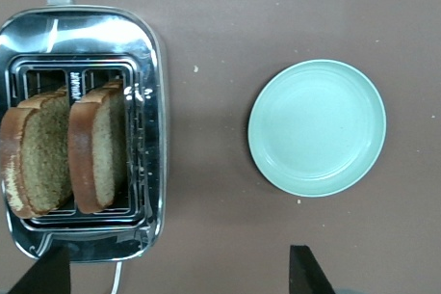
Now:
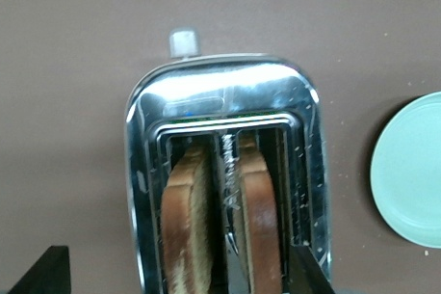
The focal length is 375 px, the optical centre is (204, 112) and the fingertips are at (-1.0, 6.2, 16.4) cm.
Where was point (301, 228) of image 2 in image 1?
[136, 155]
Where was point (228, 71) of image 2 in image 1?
[77, 19]
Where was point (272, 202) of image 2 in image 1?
[95, 127]
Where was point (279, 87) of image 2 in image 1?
[120, 35]
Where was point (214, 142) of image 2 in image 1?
[65, 77]
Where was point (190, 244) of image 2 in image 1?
[20, 152]
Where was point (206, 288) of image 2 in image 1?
[54, 197]
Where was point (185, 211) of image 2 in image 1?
[19, 126]
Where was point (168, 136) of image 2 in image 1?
[25, 69]
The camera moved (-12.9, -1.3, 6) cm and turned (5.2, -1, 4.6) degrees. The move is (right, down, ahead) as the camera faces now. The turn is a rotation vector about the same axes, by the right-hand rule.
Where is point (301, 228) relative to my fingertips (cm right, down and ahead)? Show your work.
In image 1: (136, 155)
Lens distortion: small
Corrected for the turn = (136, 155) rotated by (-5.2, 1, -4.6) degrees = (147, 195)
Shift in x = 147 - 301 = -154 px
Pixels from centre = 147 - 204 = -57 px
Depth = (focal length · move right - pixels from centre · move ahead) / shift = (375 · (-12.9) - (-57) · 6) / (-154) = (-4837.5 - (-342)) / (-154) = -4495.5 / (-154) = 29.2 cm
Right of the camera = (x - centre x) · depth / focal length = (301 - 204) · 29.2 / 375 = 7.6 cm
Down from the camera = (y - centre y) · depth / focal length = (228 - 112) · 29.2 / 375 = 9.0 cm
Offset = (right, down, depth) - fingertips = (7.6, 9.0, 29.2) - (-1.0, 6.2, 16.4) = (8.6, 2.8, 12.8) cm
Between the fingers? no
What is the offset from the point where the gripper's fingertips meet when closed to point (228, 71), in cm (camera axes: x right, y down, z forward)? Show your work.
In image 1: (77, 19)
Lens distortion: small
Corrected for the turn = (77, 19) rotated by (-5.2, 1, -4.6) degrees = (81, 65)
Shift in x = 81 - 228 = -147 px
Pixels from centre = 81 - 204 = -123 px
Depth = (focal length · move right - pixels from centre · move ahead) / shift = (375 · (-12.9) - (-123) · 6) / (-147) = (-4837.5 - (-738)) / (-147) = -4099.5 / (-147) = 27.9 cm
Right of the camera = (x - centre x) · depth / focal length = (228 - 204) · 27.9 / 375 = 1.8 cm
Down from the camera = (y - centre y) · depth / focal length = (71 - 112) · 27.9 / 375 = -3.1 cm
Offset = (right, down, depth) - fingertips = (1.8, -3.1, 27.9) - (-1.0, 6.2, 16.4) = (2.8, -9.3, 11.5) cm
Between the fingers? no
